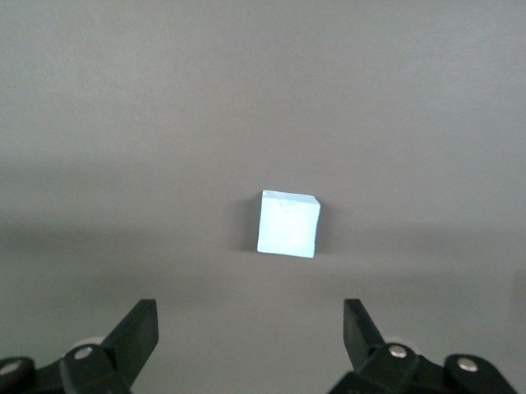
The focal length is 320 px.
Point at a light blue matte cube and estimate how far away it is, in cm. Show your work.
Location: (289, 213)
Opposite edges: (260, 220), (316, 227)
Apparent span = sqrt((316 - 260)^2 + (227 - 220)^2) = 56 px
Actual span: about 5.8 cm
Distance from the camera = focal length * actual span / apparent span = 320 * 5.8 / 56 = 33.1 cm
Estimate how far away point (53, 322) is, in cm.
41.5
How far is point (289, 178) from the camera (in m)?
0.383
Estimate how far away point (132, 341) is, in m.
0.126
